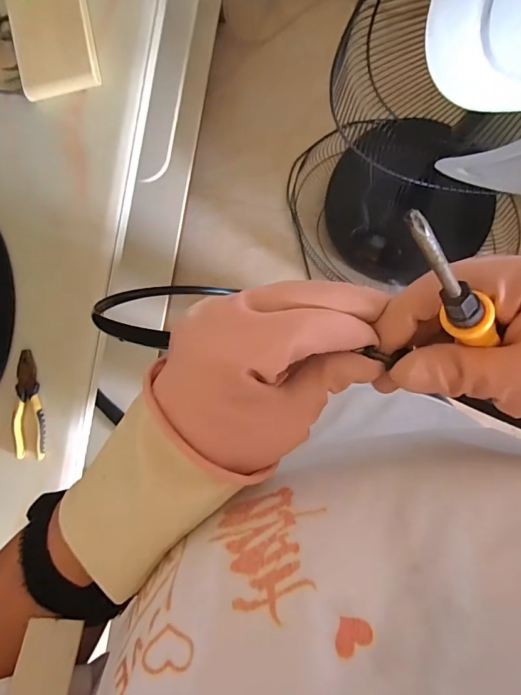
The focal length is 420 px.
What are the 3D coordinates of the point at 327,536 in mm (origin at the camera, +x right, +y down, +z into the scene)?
(27, 75, 168)

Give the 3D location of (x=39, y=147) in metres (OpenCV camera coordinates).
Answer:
(-0.386, -0.351, 0.727)

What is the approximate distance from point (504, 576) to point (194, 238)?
117.1 cm

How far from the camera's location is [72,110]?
0.722m

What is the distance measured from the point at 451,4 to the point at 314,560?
32.1 centimetres

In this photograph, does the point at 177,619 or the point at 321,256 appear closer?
the point at 177,619

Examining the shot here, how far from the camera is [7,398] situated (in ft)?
2.515

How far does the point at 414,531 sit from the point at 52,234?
78.0cm

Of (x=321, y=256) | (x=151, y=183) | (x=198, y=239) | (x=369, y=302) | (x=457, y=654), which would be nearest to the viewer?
(x=457, y=654)

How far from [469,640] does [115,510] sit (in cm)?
14.4

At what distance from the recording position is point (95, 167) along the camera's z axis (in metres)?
0.750

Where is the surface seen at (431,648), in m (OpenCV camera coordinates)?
(0.056, 0.099, 0.140)

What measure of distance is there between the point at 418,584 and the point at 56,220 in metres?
0.797

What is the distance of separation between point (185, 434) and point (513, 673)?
0.435 feet

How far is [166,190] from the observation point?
0.972 meters

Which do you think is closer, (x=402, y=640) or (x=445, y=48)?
(x=402, y=640)

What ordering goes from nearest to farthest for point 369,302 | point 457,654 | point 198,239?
1. point 457,654
2. point 369,302
3. point 198,239

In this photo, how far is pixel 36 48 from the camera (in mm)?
693

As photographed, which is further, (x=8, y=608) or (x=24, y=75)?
(x=24, y=75)

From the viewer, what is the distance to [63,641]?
208 mm

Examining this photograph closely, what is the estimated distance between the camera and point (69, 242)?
2.505ft

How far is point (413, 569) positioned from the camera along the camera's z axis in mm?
160

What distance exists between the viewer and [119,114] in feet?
2.369
